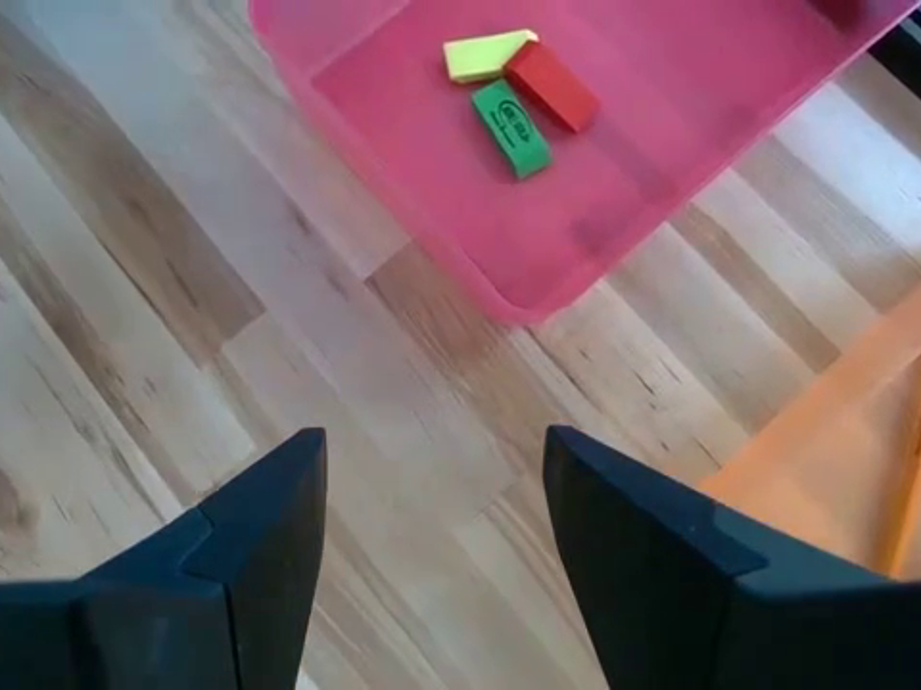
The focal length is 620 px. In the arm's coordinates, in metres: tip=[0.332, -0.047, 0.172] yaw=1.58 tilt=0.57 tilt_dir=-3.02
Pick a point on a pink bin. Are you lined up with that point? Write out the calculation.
Pink bin: pixel (661, 175)
Going straight down, the gripper lands at: (435, 465)
Gap right in the image ≈ 0.115 m
Gap up in the image ≈ 0.142 m
Image right, in the arm's axes = (cos(yaw), sin(yaw)) = (cos(1.58), sin(1.58)) = (-0.009, 1.000)
Image up, in the arm's axes = (-sin(yaw), cos(yaw)) = (-1.000, -0.009)
Move = gap right × image right + gap up × image up = 0.115 × (-0.009, 1.000) + 0.142 × (-1.000, -0.009) = (-0.143, 0.114) m
Target = tip + move = (0.332, -0.047) + (-0.143, 0.114) = (0.189, 0.067) m
Distance to move = √((-0.143)² + 0.114²) = 0.183 m
Lined up (within 0.02 m)? 0.183 ≥ 0.02, so no
